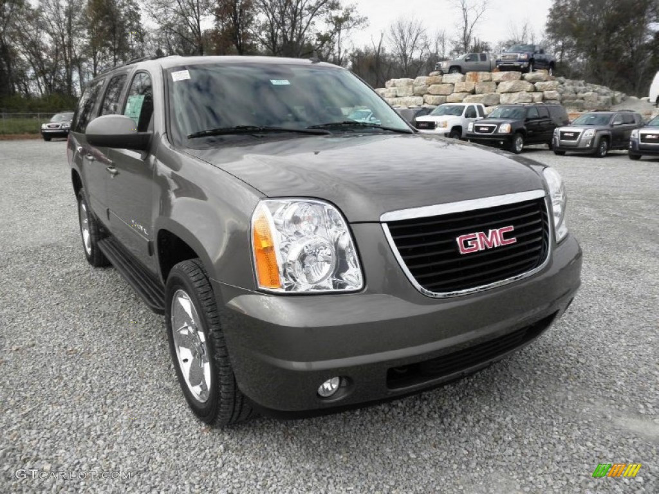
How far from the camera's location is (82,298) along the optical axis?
13.9 ft

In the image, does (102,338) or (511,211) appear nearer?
(511,211)

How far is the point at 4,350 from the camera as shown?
3314 mm

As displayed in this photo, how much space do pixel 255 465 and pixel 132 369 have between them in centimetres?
122

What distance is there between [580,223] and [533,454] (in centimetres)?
563

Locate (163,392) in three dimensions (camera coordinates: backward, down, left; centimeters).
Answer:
(-283, 80, 91)

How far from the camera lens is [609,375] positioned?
9.61ft

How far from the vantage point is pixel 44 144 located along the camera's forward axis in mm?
25094

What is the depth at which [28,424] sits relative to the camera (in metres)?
2.52

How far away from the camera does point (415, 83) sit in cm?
3469

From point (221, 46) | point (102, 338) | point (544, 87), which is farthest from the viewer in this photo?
point (221, 46)

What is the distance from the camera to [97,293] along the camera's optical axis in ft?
14.2

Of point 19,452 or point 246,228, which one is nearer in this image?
point 246,228

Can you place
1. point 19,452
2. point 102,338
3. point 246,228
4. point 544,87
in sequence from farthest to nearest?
point 544,87, point 102,338, point 19,452, point 246,228

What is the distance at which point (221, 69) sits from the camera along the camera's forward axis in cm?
323

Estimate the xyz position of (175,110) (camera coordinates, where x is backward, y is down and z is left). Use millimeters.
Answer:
(-2912, -775, 874)

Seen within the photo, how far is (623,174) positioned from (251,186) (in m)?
13.4

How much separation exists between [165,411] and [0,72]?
5402cm

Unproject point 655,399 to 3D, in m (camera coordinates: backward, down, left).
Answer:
(-2.69, 0.80, -1.70)

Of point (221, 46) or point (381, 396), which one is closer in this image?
point (381, 396)

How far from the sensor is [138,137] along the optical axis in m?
2.79

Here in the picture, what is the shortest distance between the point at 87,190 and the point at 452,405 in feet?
12.1

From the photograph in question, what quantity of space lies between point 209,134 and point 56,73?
2236 inches
